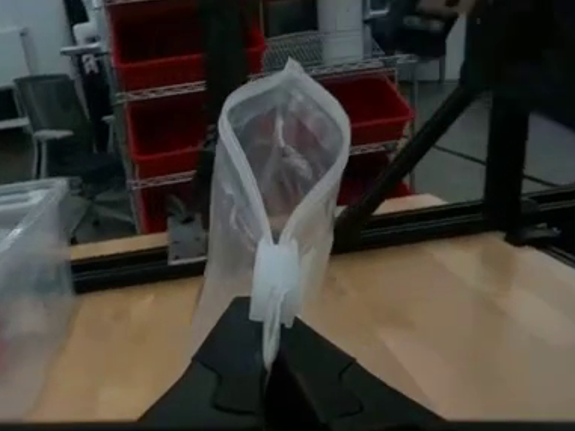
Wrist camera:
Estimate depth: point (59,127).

About 304.5 centimetres.

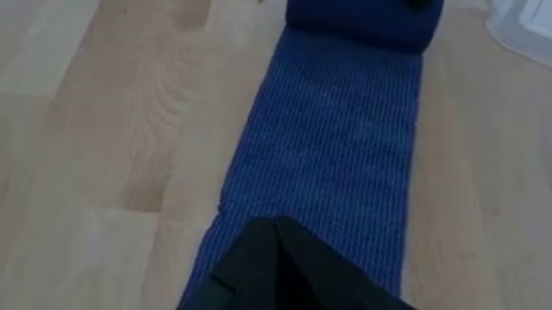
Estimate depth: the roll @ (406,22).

About 32.3 centimetres.

